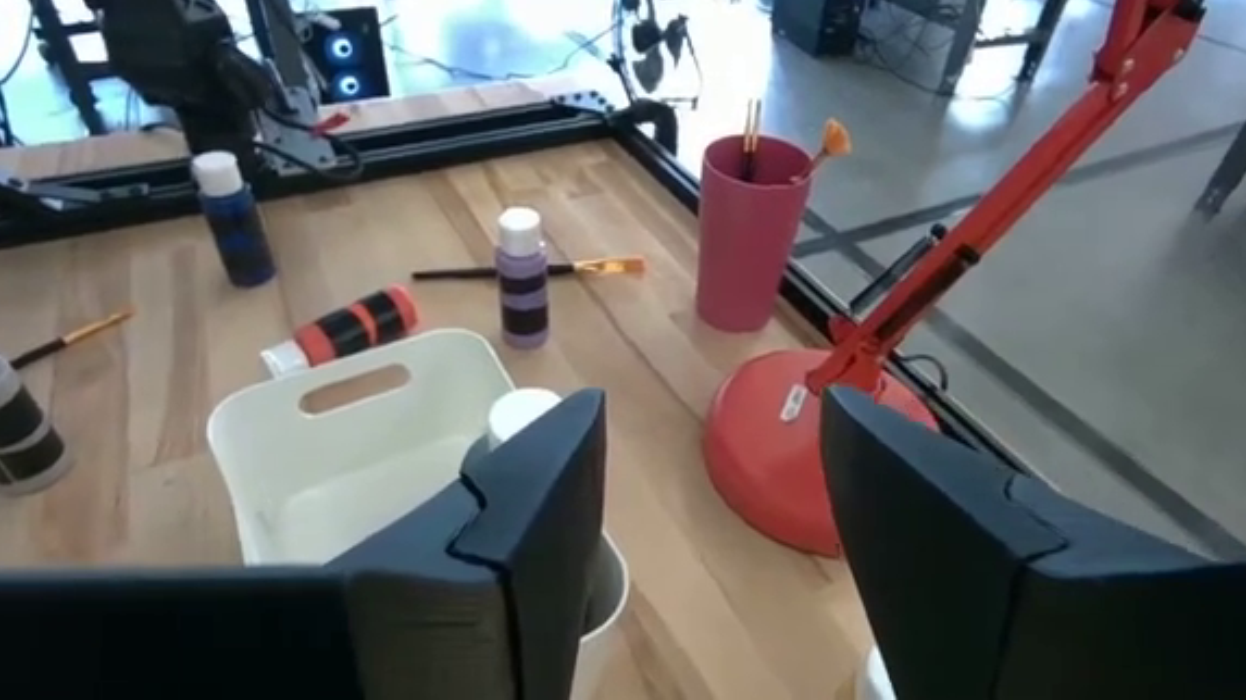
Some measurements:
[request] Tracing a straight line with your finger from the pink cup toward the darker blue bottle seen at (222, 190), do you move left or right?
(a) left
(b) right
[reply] (a) left
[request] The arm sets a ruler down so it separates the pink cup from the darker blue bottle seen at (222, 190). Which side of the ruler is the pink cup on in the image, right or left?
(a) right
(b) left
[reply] (a) right
